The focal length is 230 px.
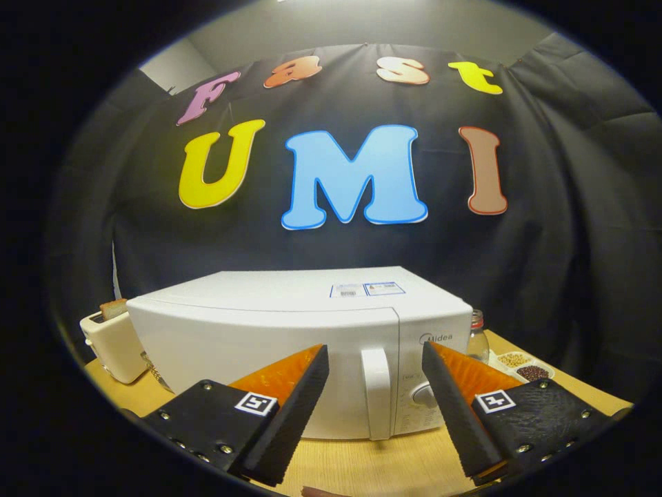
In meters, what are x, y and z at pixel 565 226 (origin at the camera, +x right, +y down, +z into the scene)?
(0.699, -0.094, 0.402)

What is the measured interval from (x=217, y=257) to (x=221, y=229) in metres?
0.087

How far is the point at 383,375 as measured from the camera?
5.66 inches

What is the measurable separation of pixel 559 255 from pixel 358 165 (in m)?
0.666

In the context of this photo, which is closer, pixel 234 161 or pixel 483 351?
pixel 483 351

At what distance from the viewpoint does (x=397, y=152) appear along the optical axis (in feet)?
1.635

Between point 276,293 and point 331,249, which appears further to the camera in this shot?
point 331,249

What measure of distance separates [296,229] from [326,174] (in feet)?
0.541

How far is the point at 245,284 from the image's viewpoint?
1.056ft

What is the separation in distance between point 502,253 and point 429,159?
348 millimetres

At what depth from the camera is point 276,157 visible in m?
0.545

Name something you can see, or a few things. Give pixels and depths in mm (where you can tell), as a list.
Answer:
- white toaster [109, 343]
- round control knob [423, 394]: 162 mm
- glass bottle [478, 338]
- white microwave [260, 345]: 176 mm

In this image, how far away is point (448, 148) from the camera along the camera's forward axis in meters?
0.483

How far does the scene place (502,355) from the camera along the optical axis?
32.7cm

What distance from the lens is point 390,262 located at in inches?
19.90

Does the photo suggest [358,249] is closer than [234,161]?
Yes

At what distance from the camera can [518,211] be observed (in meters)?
0.462

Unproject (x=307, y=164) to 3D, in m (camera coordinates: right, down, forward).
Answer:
(-0.067, -0.238, 0.530)
